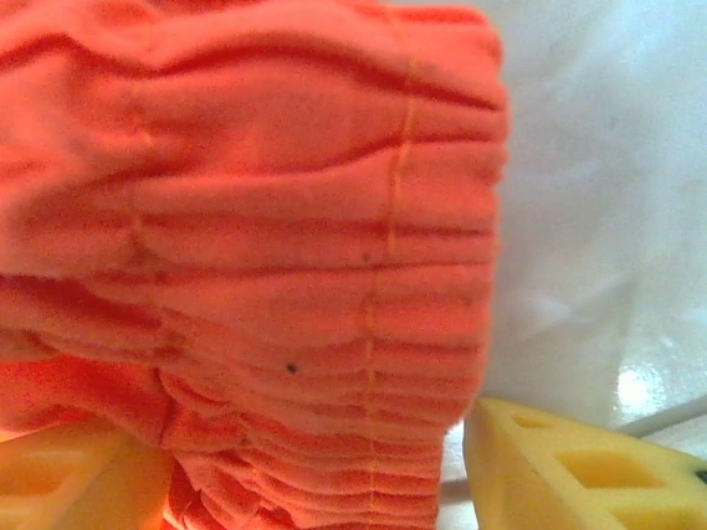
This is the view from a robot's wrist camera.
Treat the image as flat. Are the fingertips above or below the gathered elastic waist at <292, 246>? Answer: Below.
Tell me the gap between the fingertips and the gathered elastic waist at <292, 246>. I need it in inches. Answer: 1.9 in.
